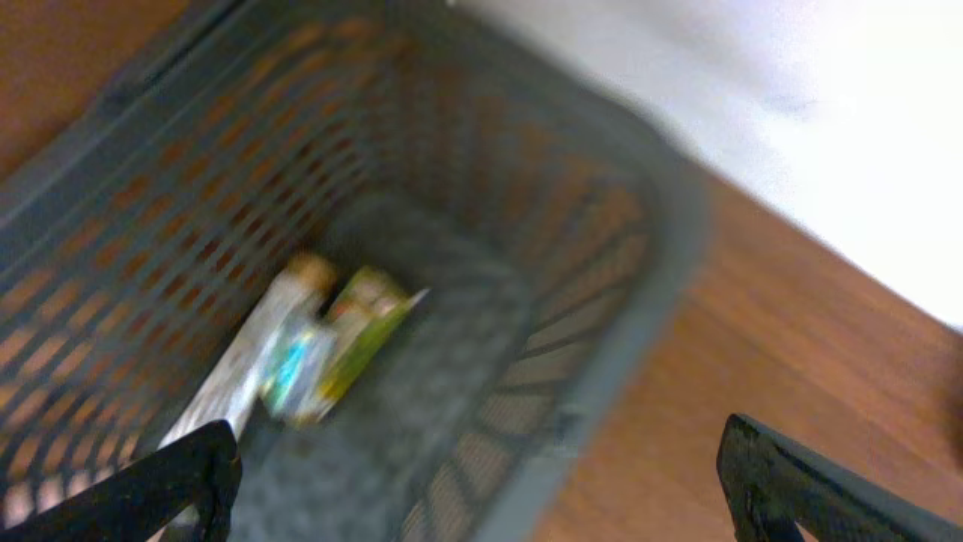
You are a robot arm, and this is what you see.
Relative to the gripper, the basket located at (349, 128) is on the left.
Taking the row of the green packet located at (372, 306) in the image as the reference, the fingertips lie below it.
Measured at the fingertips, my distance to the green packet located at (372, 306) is 35 centimetres.
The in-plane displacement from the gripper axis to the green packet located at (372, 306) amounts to 10 centimetres left and 15 centimetres down.
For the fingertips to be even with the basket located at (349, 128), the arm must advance 35 centimetres.
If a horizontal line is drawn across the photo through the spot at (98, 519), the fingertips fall above it.
